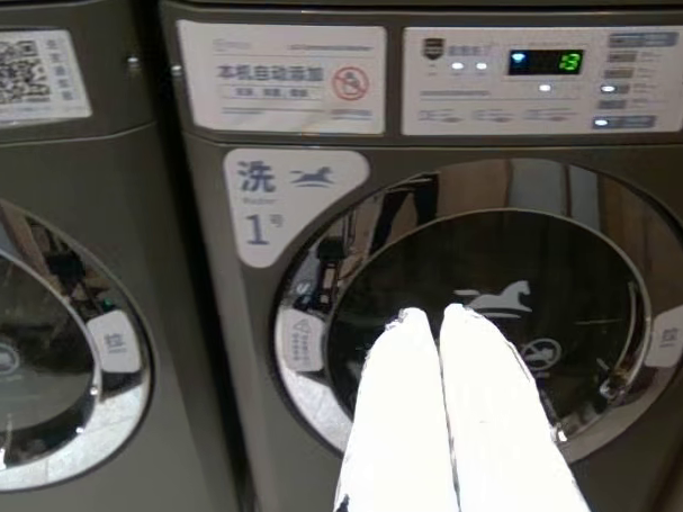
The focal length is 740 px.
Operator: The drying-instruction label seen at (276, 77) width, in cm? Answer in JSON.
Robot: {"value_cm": 10.0}
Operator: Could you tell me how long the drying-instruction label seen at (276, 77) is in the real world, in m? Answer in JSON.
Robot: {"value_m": 0.190}
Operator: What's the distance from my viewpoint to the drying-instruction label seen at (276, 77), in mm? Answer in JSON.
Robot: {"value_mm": 693}
